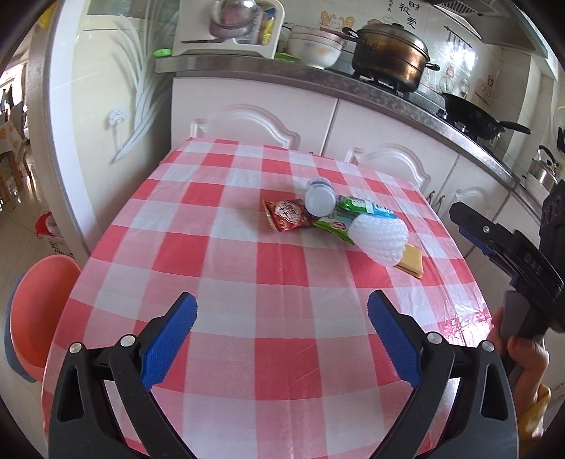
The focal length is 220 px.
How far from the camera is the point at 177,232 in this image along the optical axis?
23.6 cm

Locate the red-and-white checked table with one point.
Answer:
(219, 268)

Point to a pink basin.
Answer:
(34, 300)

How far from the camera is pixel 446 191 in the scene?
0.56 m

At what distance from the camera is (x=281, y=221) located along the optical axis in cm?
26.3

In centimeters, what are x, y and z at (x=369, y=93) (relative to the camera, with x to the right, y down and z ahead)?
(19.0, -31.0, 38.0)

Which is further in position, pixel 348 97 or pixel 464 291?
pixel 348 97

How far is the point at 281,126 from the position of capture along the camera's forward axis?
0.47 meters

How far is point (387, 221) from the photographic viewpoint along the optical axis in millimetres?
235

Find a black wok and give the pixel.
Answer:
[473,117]

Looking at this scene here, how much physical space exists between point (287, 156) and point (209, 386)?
1.410ft

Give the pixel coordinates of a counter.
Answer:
(353, 85)

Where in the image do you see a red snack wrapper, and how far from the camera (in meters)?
(287, 214), 0.271 meters

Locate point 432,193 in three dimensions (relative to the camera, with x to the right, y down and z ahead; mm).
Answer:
(468, -127, 564)

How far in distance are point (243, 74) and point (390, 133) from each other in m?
0.38

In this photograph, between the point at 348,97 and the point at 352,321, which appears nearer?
the point at 352,321

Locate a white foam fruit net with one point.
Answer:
(380, 240)

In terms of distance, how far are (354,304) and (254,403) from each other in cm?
14.1

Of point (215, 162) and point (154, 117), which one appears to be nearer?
point (215, 162)

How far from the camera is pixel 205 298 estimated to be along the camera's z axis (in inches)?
7.37

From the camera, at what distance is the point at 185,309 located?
0.311 ft

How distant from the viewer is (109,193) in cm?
39.0

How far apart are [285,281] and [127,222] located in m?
0.21
